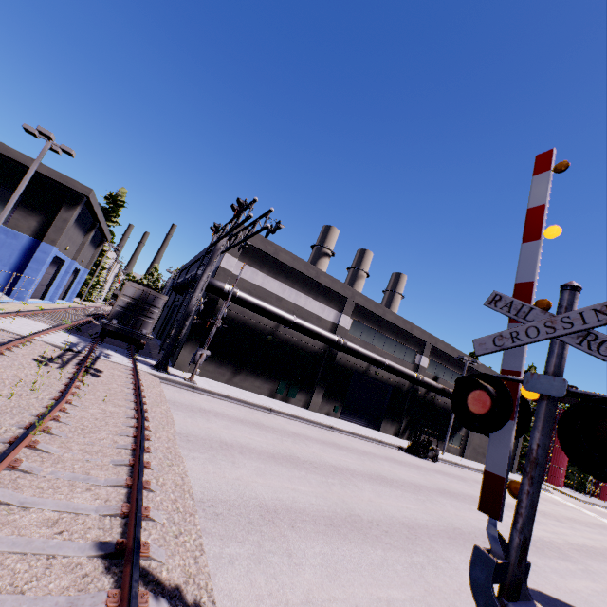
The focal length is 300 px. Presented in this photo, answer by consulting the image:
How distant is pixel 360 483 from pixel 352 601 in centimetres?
706

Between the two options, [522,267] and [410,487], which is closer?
[522,267]

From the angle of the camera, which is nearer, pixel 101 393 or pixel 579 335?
pixel 579 335

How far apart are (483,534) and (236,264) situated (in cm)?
1942

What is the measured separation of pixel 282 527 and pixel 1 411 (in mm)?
6786

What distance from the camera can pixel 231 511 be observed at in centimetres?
641

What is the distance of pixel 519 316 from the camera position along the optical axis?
4020 millimetres

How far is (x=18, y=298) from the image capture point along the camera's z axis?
24.1m

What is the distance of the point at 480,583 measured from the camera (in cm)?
304

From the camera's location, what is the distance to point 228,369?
71.1 ft

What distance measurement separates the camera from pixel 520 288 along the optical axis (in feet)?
14.0

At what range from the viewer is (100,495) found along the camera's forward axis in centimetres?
509

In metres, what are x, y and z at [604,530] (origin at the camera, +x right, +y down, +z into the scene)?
(23.16, 17.47, 23.34)

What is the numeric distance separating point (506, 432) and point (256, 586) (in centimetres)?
434

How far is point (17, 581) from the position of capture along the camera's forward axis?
321 centimetres

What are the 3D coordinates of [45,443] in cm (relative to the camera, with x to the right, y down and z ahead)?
(-513, 279, 605)

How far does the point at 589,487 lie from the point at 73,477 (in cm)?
8588

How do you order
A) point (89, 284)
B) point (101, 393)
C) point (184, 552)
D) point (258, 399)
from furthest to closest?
point (89, 284) → point (258, 399) → point (101, 393) → point (184, 552)

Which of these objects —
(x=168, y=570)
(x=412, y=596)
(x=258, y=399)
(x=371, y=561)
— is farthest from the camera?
(x=258, y=399)

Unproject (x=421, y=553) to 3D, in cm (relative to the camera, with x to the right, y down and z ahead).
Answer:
(305, 646, 785)

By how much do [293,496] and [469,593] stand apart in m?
4.45

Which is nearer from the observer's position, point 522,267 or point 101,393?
point 522,267

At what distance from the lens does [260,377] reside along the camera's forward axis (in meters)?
22.8
